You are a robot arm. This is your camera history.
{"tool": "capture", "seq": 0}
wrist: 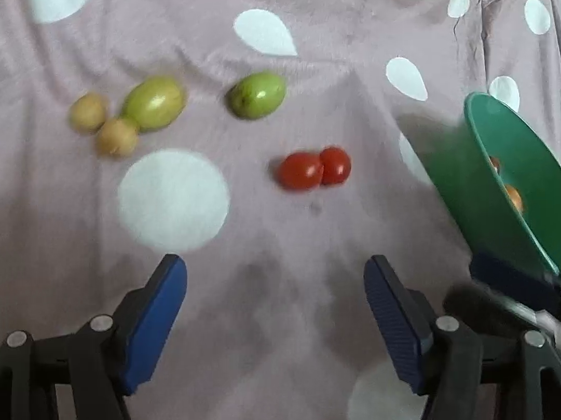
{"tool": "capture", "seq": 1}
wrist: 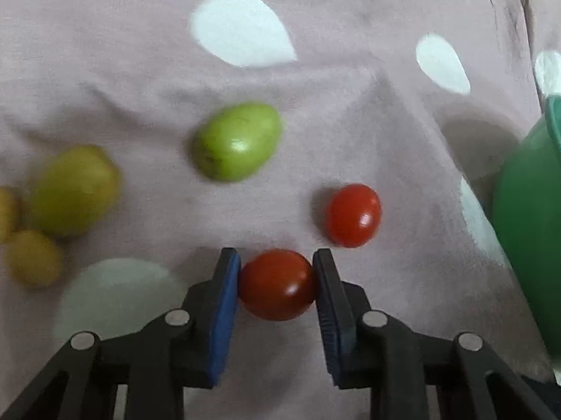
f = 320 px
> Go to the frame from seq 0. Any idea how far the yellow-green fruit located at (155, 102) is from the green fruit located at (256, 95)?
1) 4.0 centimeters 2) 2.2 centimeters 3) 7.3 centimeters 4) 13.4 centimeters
3
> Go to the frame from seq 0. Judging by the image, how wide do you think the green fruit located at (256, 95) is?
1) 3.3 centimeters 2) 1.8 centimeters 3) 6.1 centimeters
1
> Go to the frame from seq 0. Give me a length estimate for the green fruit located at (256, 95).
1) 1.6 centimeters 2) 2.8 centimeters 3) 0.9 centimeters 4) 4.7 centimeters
4
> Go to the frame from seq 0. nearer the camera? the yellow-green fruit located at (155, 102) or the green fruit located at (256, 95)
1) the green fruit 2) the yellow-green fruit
2
